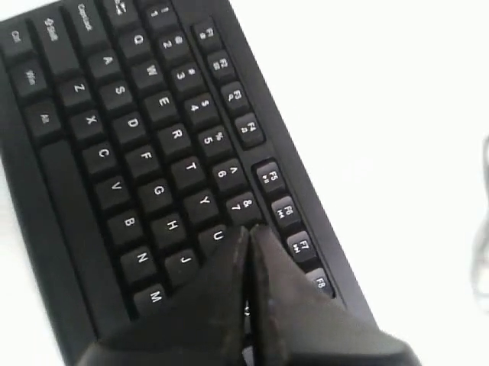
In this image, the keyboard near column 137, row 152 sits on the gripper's left.
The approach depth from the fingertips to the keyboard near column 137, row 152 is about 8cm.
